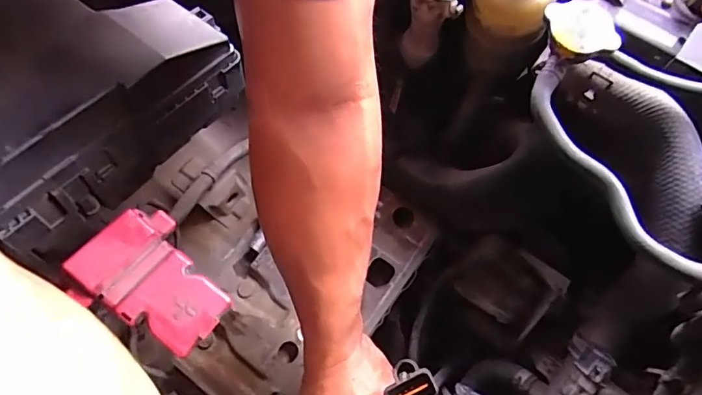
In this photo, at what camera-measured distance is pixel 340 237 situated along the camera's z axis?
372 mm

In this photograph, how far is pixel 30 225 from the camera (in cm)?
35.1

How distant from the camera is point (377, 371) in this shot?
43.4 centimetres

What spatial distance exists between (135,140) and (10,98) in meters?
0.082

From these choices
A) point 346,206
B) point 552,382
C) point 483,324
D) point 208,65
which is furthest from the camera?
point 483,324

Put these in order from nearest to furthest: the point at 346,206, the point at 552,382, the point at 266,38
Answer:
the point at 266,38, the point at 346,206, the point at 552,382

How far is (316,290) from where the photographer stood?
387 millimetres

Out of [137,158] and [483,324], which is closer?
[137,158]

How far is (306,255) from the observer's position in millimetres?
377

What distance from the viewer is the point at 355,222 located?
372 millimetres

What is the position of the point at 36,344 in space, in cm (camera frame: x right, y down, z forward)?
(-15.2, 7.1, 24.5)

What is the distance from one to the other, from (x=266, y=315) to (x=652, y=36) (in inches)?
17.70

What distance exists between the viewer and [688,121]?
0.347 m

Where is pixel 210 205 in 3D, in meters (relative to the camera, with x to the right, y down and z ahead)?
(-0.141, 0.008, 0.496)

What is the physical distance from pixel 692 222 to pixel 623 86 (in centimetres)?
11.3

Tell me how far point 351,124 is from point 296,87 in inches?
1.83

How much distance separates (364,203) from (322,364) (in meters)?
0.144

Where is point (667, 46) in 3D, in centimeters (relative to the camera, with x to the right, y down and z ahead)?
(25.6, -12.2, 36.7)

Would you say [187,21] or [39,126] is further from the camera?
[187,21]

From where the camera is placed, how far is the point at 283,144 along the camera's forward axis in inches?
13.37

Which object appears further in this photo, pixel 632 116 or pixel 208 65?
pixel 208 65

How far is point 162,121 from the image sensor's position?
39.3 cm

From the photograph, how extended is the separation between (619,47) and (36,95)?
1.337 ft
